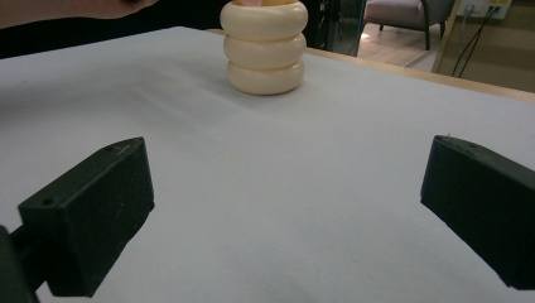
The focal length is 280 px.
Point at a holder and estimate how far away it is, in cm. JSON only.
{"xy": [265, 48], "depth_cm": 30.4}
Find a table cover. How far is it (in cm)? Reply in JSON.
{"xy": [284, 190], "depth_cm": 20.4}
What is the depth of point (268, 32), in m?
0.292
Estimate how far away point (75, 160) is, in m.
0.236
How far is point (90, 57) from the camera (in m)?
0.486
